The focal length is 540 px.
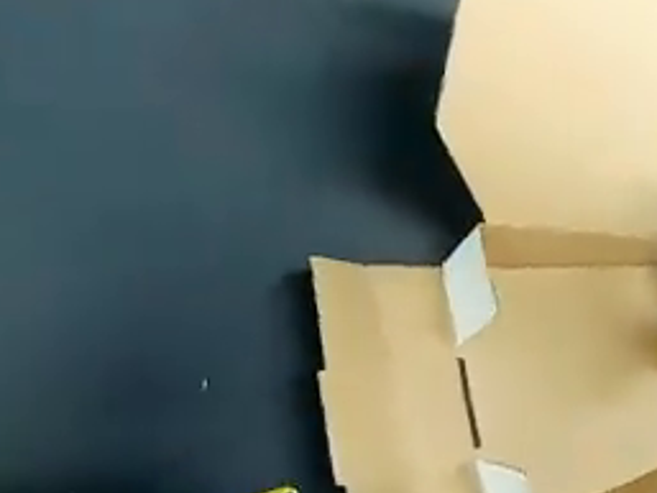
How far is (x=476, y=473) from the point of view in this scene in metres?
0.23

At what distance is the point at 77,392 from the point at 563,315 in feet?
0.82

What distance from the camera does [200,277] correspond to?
22.6 cm

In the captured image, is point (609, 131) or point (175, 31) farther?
point (175, 31)

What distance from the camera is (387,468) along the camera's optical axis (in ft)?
0.70

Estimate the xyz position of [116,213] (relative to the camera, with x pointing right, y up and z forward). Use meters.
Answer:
(-0.093, 0.016, 0.222)

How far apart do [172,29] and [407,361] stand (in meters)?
0.21

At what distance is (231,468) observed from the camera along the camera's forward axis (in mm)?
202

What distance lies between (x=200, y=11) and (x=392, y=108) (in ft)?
0.40

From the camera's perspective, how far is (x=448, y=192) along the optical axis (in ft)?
0.93

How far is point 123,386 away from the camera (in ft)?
0.66

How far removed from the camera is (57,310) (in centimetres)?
20.1

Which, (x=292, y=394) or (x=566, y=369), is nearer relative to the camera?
(x=292, y=394)

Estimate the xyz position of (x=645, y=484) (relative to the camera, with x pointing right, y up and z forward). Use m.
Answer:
(0.176, -0.137, 0.248)

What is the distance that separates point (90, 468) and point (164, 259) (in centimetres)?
9.0

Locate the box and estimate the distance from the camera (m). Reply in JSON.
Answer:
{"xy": [563, 399], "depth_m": 0.261}

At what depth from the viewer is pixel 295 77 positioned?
27.6cm

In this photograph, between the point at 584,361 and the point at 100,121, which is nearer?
the point at 100,121
